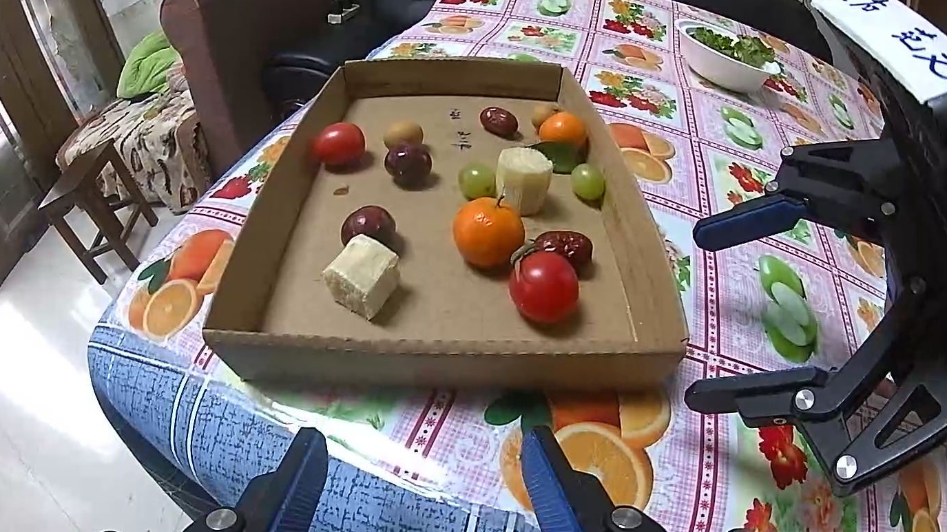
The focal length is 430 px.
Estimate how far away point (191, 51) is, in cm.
98.7
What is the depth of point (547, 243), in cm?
20.7
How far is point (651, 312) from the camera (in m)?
0.182
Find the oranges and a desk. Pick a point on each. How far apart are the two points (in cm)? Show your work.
Oranges: pixel (487, 232), depth ≈ 20.0 cm
Desk: pixel (720, 301), depth ≈ 20.4 cm
Difference across the image ≈ 14.5 cm
Depth difference = 20.4 - 20.0 = 0.4 cm
Total distance = √(difference across the image² + depth difference²) = √(14.5² + 0.4²) = 14.5 cm
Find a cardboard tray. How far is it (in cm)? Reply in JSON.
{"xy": [444, 348], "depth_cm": 15.3}
